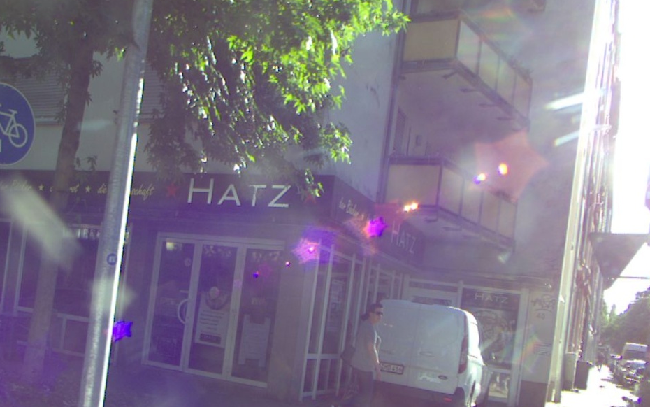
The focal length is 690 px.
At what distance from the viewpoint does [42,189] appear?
491 inches

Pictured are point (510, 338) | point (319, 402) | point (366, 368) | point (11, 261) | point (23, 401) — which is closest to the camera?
point (23, 401)

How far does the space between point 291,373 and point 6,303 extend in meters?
6.30

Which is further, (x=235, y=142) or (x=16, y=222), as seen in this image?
(x=16, y=222)

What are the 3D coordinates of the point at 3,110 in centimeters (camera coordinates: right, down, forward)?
(-240, -69, 500)

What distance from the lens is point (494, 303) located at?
16185 mm

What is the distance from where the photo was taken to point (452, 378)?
11.1m

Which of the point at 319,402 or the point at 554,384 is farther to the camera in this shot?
the point at 554,384

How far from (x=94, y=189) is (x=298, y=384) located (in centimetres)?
486

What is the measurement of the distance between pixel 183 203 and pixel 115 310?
691 centimetres

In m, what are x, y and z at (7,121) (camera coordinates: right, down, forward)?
(-2.39, -0.62, 5.02)

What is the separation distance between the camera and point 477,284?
53.3 feet

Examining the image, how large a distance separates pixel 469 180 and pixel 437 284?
2.59 metres

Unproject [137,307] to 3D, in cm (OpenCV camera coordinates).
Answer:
(-330, 174, 1180)

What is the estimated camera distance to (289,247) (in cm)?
1095

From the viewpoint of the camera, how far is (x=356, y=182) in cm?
1291

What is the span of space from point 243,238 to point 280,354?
6.75ft

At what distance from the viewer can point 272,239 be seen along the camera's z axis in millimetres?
11261

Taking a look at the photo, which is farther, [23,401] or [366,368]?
[366,368]

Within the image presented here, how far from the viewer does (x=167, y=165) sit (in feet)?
26.5

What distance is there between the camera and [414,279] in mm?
16399

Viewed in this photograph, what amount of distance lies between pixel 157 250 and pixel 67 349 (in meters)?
2.62

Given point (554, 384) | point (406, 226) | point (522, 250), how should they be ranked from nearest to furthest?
point (406, 226) < point (522, 250) < point (554, 384)
